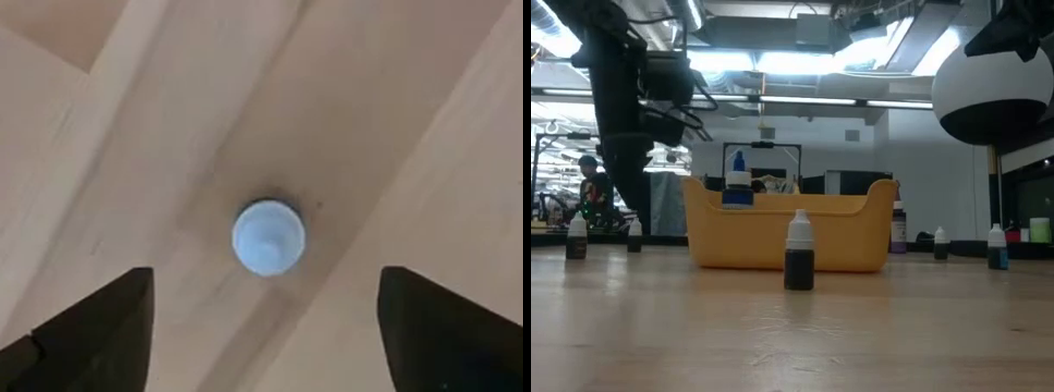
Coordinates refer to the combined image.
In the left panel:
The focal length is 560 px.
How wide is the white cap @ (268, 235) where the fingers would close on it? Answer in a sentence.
The width of the white cap @ (268, 235) is 2.0 centimetres.
